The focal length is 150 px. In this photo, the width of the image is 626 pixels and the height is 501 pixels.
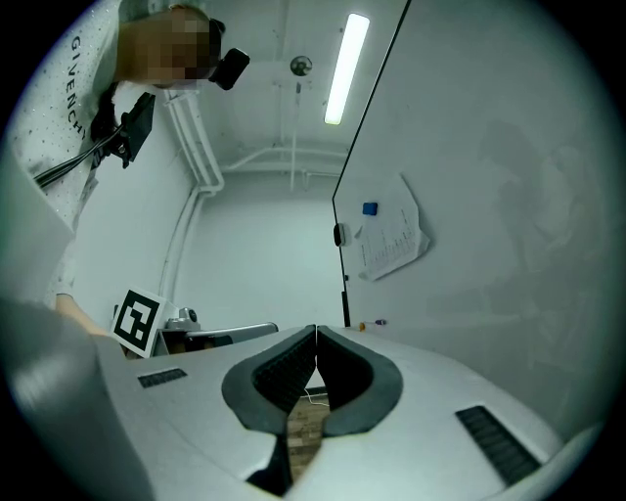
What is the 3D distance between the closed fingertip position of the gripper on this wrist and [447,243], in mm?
263

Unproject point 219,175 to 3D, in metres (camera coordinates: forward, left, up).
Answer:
(1.783, 1.382, 1.088)

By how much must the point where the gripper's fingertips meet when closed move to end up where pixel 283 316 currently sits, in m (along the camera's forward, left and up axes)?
(1.657, 0.402, -0.779)

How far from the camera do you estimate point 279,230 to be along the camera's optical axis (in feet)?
7.076

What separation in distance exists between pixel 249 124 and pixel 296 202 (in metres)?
1.473

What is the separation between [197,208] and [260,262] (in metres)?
1.334

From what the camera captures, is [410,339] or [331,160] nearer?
[410,339]

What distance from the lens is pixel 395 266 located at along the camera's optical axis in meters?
0.346

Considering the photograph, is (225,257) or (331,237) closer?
(225,257)

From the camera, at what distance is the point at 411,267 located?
11.64 inches

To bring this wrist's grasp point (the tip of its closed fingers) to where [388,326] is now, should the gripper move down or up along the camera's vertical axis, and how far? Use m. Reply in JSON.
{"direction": "down", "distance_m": 0.157}

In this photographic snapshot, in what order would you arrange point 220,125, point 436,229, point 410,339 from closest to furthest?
point 436,229 < point 410,339 < point 220,125

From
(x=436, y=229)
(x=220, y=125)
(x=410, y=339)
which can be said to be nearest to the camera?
(x=436, y=229)

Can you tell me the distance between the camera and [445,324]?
196mm

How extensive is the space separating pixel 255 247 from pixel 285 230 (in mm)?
494

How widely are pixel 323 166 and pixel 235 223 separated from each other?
171.1 centimetres

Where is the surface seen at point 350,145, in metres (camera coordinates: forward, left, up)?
(2.280, -0.629, 1.888)

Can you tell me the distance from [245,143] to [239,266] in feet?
6.699

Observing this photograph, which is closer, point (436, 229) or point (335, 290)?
point (436, 229)

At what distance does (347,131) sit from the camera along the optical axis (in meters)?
2.034

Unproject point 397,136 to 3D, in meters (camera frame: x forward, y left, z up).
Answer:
(0.301, -0.216, 0.301)

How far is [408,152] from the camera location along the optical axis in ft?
0.909

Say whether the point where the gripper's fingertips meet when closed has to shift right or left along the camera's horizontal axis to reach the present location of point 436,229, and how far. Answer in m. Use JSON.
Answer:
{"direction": "right", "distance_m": 0.231}

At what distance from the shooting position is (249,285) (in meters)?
1.818

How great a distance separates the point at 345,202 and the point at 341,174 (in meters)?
0.173

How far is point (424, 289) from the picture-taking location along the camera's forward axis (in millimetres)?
253

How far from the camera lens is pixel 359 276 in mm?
552
